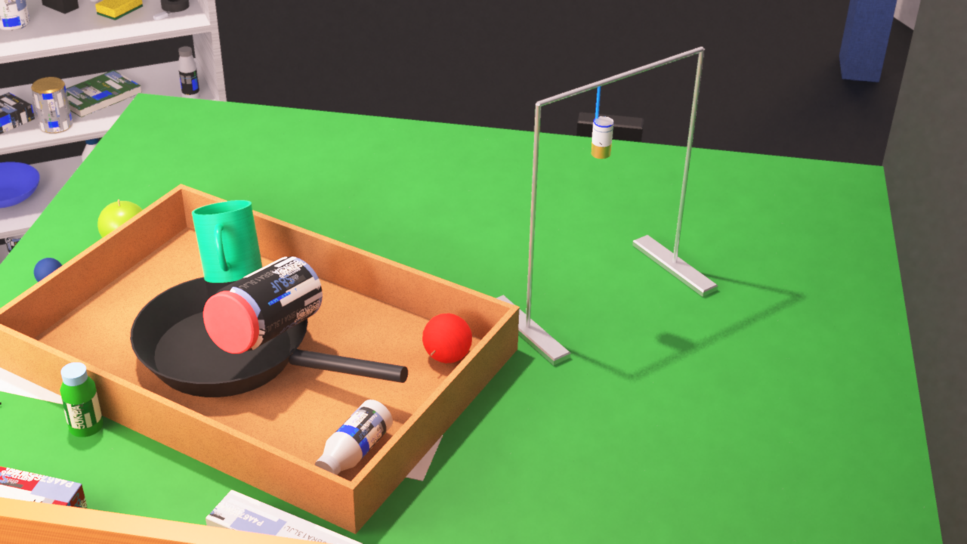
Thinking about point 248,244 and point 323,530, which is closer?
point 323,530

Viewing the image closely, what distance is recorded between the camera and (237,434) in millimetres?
1553

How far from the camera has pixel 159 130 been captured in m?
2.281

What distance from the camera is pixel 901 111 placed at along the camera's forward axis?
210.8cm

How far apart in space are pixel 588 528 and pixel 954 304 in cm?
53.7

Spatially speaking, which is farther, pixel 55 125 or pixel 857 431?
pixel 55 125

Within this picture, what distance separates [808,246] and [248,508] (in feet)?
3.253

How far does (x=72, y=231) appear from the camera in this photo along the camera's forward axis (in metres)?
2.024

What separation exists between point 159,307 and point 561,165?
0.747 metres

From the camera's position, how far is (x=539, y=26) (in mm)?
4502

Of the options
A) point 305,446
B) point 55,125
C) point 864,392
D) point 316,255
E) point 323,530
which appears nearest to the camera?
point 323,530

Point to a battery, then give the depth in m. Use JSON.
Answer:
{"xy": [602, 137], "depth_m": 1.691}

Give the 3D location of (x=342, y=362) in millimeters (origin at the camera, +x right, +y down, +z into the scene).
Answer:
(-185, 118, 1686)

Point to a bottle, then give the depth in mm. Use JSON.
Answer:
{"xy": [80, 401], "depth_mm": 1618}

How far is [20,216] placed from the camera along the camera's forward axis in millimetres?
3076

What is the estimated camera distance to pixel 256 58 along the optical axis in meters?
4.269

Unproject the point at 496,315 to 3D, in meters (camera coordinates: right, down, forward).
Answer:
(0.018, 0.060, 1.781)

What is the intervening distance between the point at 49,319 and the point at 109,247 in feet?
0.454

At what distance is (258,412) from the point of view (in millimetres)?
1689
